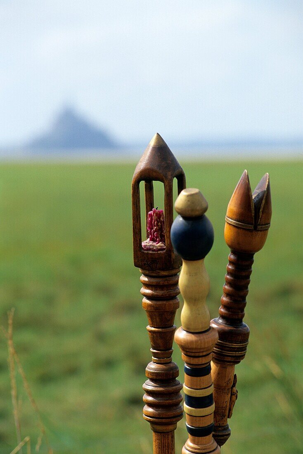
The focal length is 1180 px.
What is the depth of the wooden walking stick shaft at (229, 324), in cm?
130.2
